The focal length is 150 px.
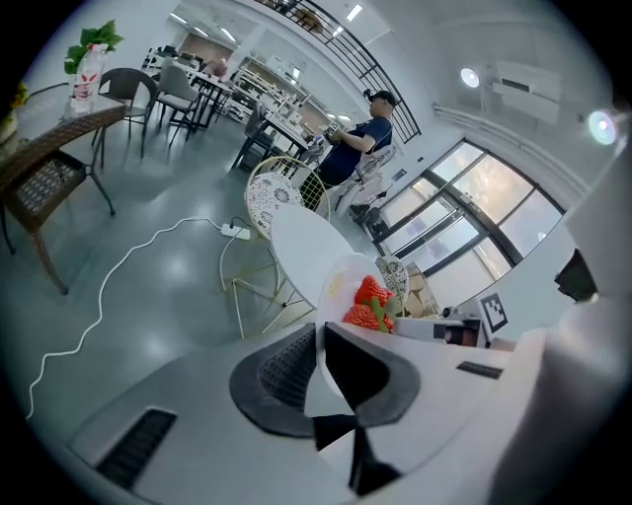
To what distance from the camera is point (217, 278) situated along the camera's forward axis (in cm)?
81.3

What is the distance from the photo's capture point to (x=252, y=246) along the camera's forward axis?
1.16m

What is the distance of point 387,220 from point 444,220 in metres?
1.65

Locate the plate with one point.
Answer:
[340, 295]

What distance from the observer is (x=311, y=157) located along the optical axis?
212.0 centimetres

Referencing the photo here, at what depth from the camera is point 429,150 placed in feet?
11.58

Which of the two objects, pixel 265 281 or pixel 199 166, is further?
pixel 199 166

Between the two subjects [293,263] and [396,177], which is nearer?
[293,263]

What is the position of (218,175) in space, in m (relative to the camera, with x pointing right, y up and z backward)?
(-1.070, 0.832, -1.335)

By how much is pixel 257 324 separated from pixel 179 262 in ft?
1.95

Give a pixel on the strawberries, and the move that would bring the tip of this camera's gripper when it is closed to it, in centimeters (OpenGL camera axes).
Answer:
[371, 304], offset (4.6, 0.0, -3.3)

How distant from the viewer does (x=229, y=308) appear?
2.517 feet

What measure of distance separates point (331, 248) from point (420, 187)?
481.2 cm

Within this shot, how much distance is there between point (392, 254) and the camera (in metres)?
3.90

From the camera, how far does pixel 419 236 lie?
3.47 meters

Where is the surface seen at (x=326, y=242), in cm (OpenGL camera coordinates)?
(3.3, 4.0, -60.0)

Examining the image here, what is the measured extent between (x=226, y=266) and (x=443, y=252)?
412.0cm

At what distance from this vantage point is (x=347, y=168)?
3.719 feet

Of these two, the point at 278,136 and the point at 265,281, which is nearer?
the point at 265,281
